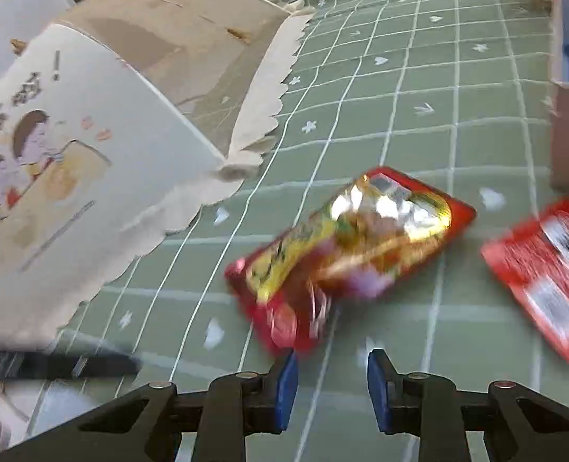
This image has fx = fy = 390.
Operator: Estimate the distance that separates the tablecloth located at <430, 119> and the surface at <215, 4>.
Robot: 15.9 inches
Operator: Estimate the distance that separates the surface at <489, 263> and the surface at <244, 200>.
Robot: 7.7 inches
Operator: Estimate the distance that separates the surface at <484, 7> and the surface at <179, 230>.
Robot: 16.1 inches
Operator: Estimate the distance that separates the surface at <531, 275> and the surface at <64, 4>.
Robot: 91.4 inches
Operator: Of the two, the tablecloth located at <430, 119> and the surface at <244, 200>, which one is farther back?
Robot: The surface at <244, 200>
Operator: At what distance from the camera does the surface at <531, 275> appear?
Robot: 6.0 inches
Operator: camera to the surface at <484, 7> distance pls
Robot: 14.1 inches
